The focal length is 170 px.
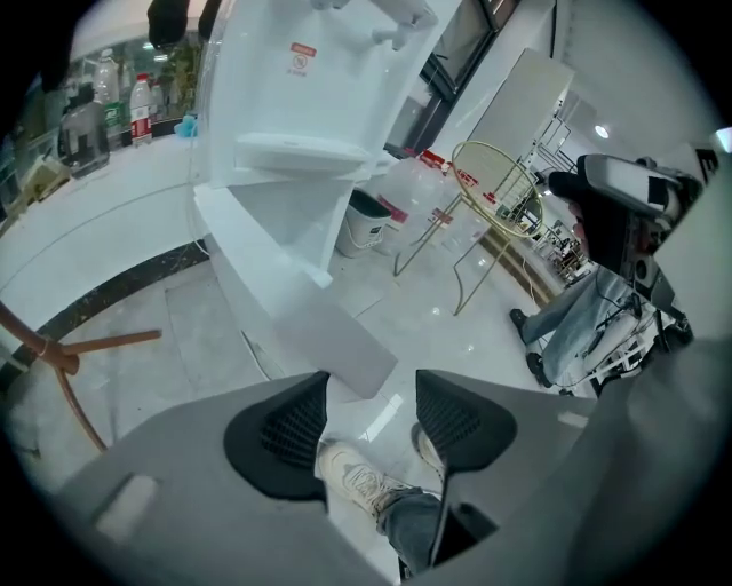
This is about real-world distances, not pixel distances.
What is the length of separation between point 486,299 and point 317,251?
112.9 centimetres

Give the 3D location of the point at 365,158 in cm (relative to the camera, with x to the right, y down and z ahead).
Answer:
(-0.4, -22.5, 25.9)

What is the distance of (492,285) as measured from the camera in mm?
1230

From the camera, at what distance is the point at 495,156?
0.95 metres

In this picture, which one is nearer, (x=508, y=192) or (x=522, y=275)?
(x=508, y=192)

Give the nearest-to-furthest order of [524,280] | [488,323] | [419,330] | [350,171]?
[350,171] < [419,330] < [488,323] < [524,280]

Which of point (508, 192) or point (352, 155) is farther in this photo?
point (508, 192)

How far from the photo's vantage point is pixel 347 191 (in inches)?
14.89

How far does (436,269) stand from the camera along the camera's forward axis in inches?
39.61

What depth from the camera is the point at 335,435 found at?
35.3cm

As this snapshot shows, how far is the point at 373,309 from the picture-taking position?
2.120 ft

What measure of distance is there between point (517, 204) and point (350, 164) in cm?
185.2

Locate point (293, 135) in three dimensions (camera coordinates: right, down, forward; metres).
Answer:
(-0.104, -0.214, 0.184)

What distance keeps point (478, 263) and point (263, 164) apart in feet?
5.39

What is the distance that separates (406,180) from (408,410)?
85.2cm

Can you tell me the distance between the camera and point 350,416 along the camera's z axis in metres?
0.40

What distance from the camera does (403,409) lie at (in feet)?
1.49
